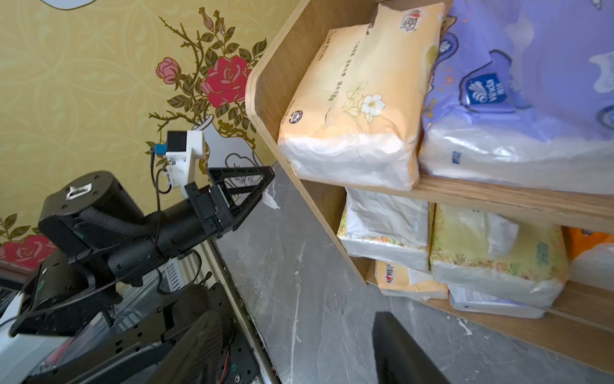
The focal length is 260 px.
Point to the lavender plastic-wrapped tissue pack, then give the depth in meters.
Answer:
(552, 67), 0.137 meters

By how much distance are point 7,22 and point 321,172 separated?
1.742ft

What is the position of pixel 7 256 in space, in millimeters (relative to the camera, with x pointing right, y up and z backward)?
(-599, -119, -484)

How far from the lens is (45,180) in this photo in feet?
1.523

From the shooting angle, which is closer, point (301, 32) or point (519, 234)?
point (301, 32)

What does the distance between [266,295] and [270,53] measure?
0.449 m

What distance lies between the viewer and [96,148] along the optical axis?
48.9cm

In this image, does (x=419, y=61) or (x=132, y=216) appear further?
(x=132, y=216)

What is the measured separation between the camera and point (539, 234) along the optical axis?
227mm

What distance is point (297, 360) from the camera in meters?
0.446

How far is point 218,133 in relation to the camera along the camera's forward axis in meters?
0.632

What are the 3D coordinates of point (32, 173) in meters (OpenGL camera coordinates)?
(-0.514, 0.033, -0.449)

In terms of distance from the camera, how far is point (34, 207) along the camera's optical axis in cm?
47.2

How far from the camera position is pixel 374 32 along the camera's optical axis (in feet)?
0.656

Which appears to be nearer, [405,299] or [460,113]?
[460,113]

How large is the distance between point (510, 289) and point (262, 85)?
25.7cm

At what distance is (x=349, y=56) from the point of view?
19.7 cm

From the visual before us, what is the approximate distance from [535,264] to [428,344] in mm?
238
